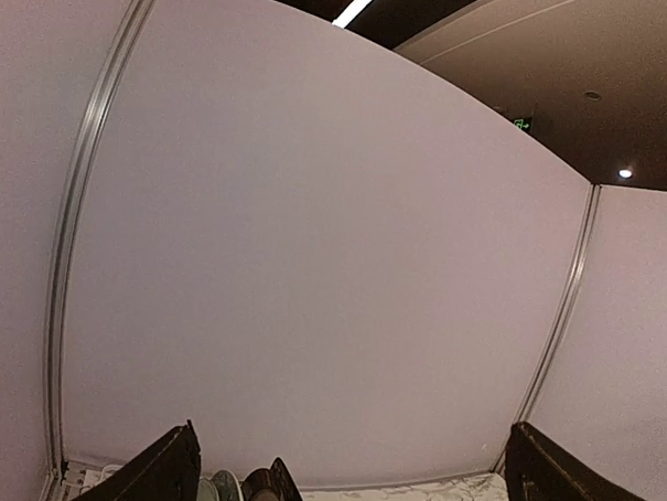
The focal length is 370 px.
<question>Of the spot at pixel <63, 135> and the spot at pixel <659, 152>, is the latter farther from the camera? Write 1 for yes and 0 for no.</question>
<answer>1</answer>
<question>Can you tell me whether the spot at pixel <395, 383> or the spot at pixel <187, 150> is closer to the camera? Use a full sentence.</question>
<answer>For the spot at pixel <395, 383> versus the spot at pixel <187, 150>, closer to the camera is the spot at pixel <187, 150>.</answer>
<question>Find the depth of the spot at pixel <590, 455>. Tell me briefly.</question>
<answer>The depth of the spot at pixel <590, 455> is 71.6 centimetres.</answer>
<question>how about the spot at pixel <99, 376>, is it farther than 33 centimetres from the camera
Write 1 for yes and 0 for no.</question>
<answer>1</answer>
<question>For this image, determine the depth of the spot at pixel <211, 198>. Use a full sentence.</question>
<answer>As far as I can tell, the spot at pixel <211, 198> is 58.6 centimetres from the camera.</answer>
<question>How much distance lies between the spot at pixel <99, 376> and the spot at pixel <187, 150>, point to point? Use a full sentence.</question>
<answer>Going straight from the spot at pixel <99, 376> to the spot at pixel <187, 150> covers 43.1 centimetres.</answer>
